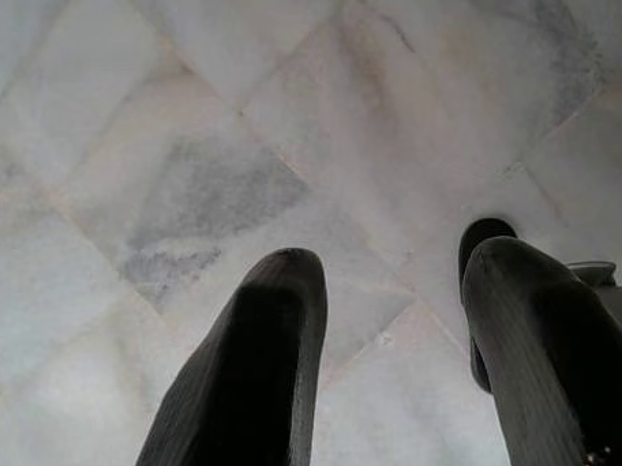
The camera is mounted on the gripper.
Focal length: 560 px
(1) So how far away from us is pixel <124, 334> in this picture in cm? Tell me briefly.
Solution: Its depth is about 74 cm.
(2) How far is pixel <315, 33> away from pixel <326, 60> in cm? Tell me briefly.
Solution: About 4 cm.
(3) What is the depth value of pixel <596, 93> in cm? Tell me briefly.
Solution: Roughly 60 cm.
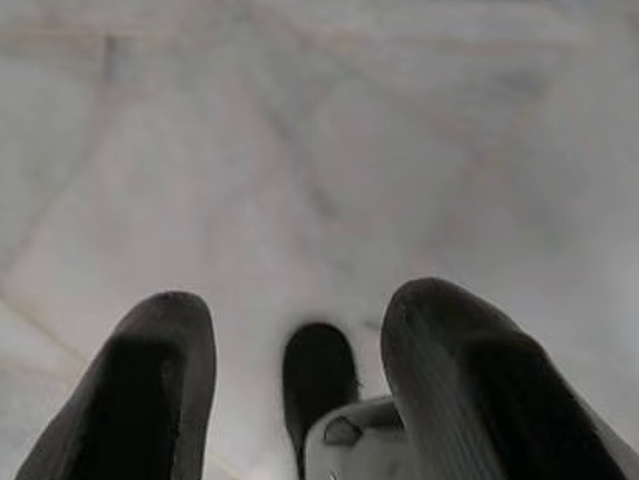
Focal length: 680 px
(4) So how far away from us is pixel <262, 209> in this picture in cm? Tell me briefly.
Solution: Its depth is about 66 cm.
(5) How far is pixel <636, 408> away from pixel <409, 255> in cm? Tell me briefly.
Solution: About 25 cm.
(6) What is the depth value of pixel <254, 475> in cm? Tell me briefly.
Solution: Roughly 64 cm.
